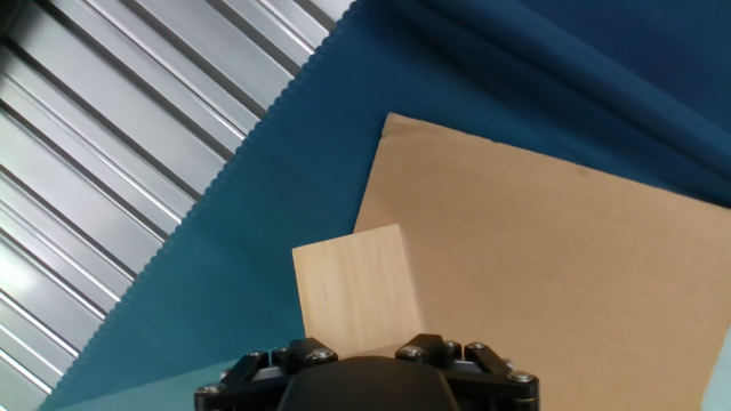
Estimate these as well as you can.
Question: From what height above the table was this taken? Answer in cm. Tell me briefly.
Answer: It's 37.7 centimeters up.

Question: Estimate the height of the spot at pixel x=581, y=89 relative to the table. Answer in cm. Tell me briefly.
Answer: Its height is 2.2 centimeters.

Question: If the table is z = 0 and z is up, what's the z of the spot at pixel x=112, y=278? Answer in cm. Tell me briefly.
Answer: It's 0.0 centimeters up.

